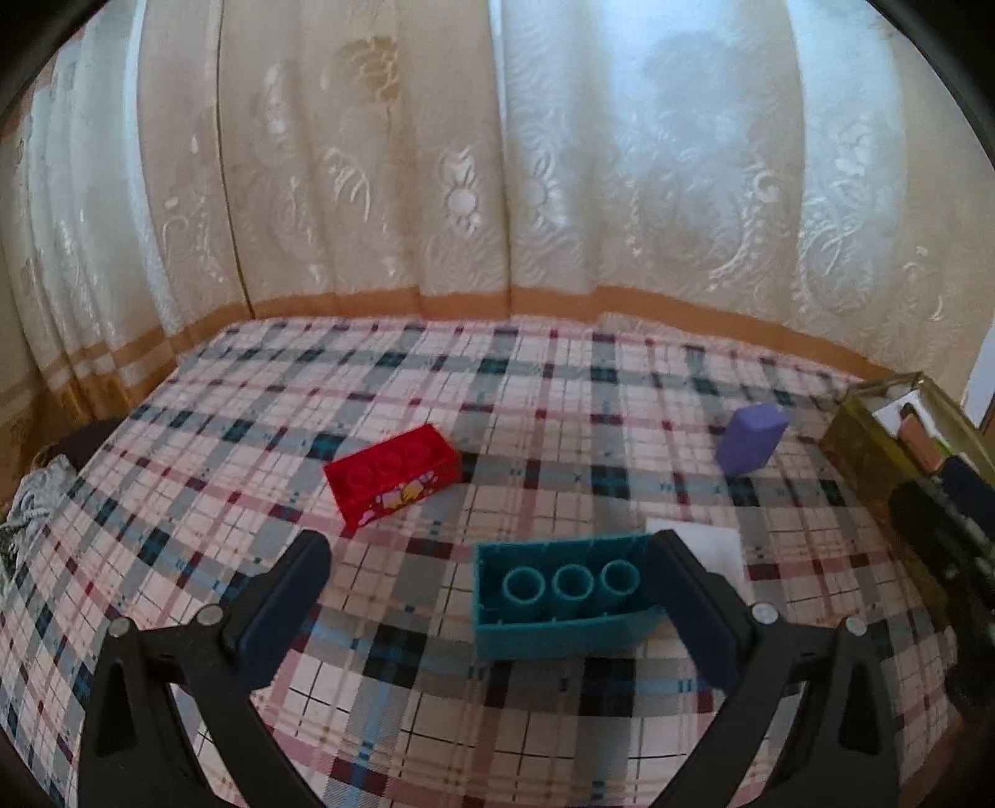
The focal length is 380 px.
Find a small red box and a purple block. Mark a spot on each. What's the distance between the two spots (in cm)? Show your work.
Small red box: pixel (416, 464), depth ≈ 18.4 cm
Purple block: pixel (754, 430), depth ≈ 17.2 cm
Offset across the image ≈ 18.2 cm
Depth offset = 18.4 - 17.2 = 1.2 cm
Straight-line distance = √(offset across the image² + depth offset²) = √(18.2² + 1.2²) = 18.2 cm
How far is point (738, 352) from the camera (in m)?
0.299
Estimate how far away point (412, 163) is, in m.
0.261
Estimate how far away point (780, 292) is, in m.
0.271
